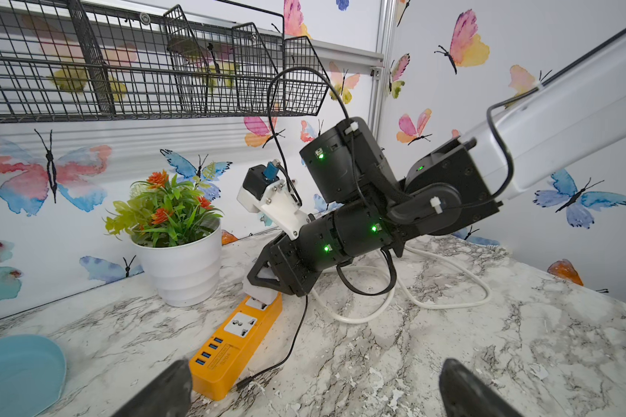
A gripper closing on the orange power strip needs an opening of about 2.2 inches.
The orange power strip has a depth from the camera of 11.5 inches.
